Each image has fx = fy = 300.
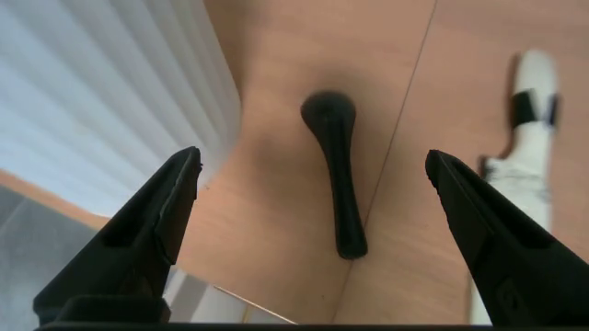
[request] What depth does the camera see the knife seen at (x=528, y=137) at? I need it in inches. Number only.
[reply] 9.4
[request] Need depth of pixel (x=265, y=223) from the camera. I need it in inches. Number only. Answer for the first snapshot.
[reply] 8.7
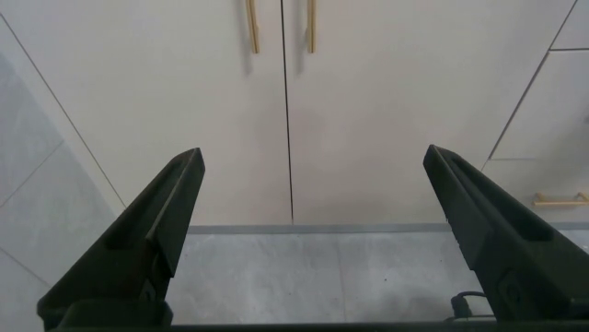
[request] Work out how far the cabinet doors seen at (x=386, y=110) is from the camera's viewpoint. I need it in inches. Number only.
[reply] 20.6
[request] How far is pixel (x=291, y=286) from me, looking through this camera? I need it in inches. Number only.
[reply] 28.6
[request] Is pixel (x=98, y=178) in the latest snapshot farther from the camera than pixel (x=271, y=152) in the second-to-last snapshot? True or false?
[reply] True
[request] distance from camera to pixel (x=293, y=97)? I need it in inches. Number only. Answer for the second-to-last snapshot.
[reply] 10.6
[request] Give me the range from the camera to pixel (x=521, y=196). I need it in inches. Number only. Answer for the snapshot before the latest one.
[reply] 8.6
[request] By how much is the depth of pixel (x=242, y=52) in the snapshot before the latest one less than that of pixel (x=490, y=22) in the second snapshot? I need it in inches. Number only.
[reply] 5.3
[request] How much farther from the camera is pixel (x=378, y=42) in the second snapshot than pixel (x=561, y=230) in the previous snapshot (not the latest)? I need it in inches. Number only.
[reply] 8.7
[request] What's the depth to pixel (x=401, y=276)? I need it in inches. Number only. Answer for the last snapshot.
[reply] 29.0
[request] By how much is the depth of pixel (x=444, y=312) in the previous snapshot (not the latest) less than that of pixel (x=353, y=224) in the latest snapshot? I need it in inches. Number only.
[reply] 21.6
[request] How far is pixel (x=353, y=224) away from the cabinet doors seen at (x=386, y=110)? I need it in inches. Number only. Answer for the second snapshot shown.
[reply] 12.9
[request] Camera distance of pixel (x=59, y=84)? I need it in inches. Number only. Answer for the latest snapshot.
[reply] 18.9
